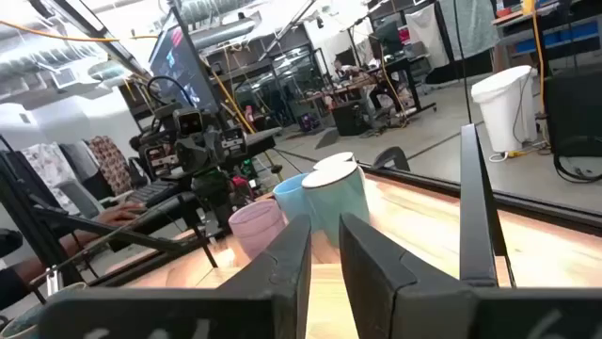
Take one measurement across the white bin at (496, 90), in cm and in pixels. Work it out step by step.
Actual size ≈ 61.4 cm
Opposite edges: (499, 72), (526, 140)
Size in pixels = √((526 - 499)² + (140 - 72)²) = 73 px
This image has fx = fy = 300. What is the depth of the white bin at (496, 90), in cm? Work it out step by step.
Distance from the camera = focal length × actual size / size in pixels = 300 × 61.4 / 73 = 252.3 cm
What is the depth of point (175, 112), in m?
0.57
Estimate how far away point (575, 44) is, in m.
3.27
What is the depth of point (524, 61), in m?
3.66
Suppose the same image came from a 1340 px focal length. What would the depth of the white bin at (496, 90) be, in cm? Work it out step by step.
Distance from the camera = focal length × actual size / size in pixels = 1340 × 61.4 / 73 = 1127.1 cm
